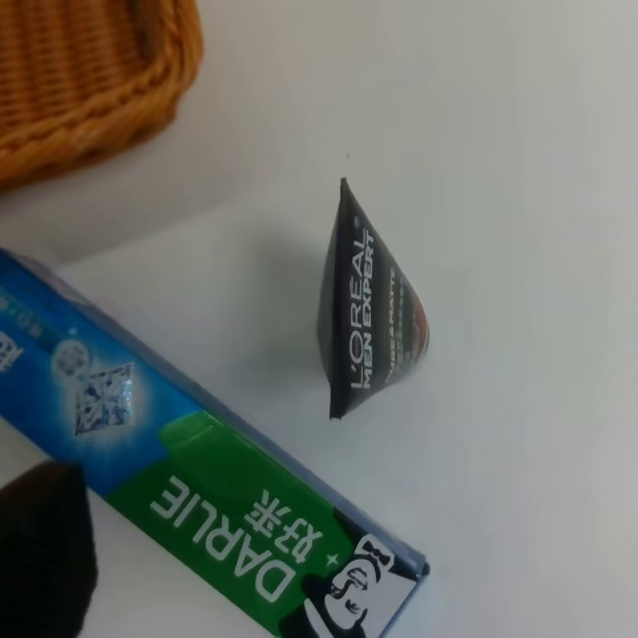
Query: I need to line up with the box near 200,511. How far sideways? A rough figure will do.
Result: 8 cm left
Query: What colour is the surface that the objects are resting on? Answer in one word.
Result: White
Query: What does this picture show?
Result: A Darlie toothpaste box, a L'Oreal Men Expert tube seen end-on and part of a woven basket are on a white surface, with a dark shape at the left edge.
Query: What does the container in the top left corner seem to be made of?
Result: Woven wicker or rattan
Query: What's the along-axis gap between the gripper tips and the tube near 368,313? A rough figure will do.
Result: 16 cm
